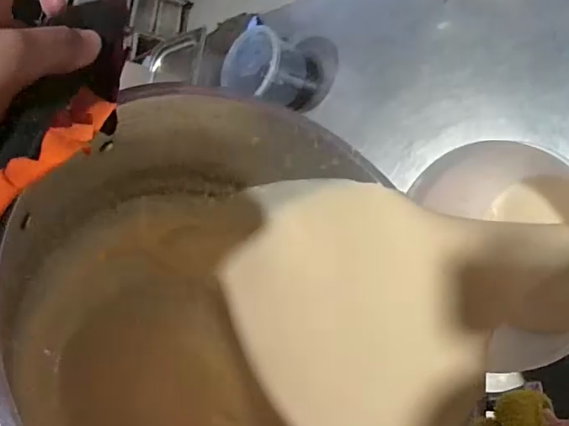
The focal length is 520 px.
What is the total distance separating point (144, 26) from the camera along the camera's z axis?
2.256 meters

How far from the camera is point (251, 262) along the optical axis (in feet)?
1.270

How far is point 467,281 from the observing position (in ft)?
0.964

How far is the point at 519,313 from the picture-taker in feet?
1.118

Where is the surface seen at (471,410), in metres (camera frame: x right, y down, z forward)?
(0.104, 0.115, 0.269)

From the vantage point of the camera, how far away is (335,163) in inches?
13.18

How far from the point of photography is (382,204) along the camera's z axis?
12.68 inches

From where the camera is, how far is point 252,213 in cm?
37.8

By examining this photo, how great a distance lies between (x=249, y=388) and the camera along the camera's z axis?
1.250 ft

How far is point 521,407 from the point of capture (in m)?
0.224

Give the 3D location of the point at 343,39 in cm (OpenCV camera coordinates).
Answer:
(7.6, -25.3, 72.3)

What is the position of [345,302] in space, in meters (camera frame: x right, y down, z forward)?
(0.039, 0.058, 0.332)
